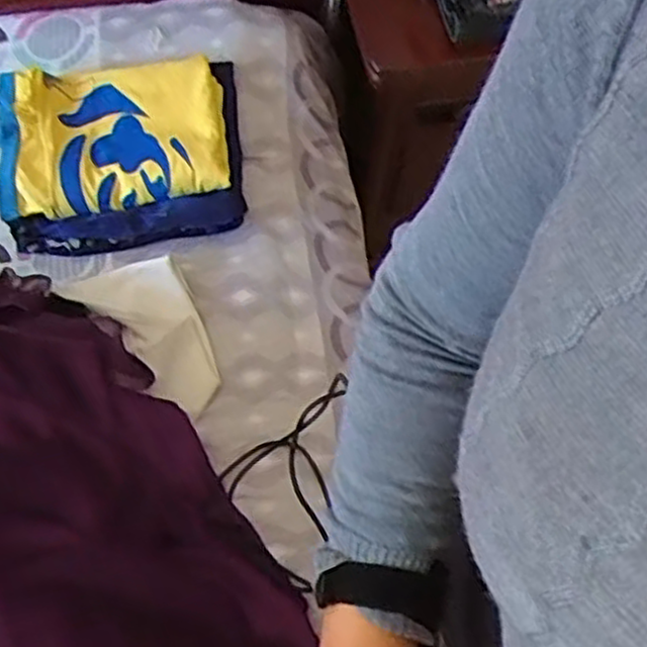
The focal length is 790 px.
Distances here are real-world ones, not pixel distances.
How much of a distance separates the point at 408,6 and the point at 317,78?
16.2cm

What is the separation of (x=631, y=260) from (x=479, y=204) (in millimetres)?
138

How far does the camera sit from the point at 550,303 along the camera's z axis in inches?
7.70

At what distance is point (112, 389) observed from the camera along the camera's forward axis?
0.76 metres

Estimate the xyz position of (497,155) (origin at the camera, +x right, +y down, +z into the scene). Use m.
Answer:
(0.065, -0.063, 0.295)

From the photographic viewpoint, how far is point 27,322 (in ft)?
2.51

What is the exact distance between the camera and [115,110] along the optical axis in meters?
0.98

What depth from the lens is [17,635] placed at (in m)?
0.51

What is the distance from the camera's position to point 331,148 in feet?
3.36

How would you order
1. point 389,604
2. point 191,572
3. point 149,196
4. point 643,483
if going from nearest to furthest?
point 643,483, point 389,604, point 191,572, point 149,196

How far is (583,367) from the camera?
7.16 inches

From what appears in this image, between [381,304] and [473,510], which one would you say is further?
[381,304]

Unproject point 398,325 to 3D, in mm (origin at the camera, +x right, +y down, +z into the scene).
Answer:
(38, 1, 397)

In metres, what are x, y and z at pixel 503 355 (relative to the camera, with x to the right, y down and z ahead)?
(0.047, 0.008, 0.205)

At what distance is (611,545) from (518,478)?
2.7cm

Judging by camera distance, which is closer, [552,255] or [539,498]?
[539,498]

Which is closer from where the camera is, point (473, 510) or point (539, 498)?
point (539, 498)

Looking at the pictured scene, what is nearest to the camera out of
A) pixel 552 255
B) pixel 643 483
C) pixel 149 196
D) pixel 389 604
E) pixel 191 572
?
pixel 643 483

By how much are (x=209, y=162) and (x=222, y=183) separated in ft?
0.10

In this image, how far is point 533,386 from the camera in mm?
191

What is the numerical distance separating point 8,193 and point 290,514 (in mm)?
514

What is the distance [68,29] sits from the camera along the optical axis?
3.470 ft

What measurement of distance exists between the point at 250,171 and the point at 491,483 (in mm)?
824
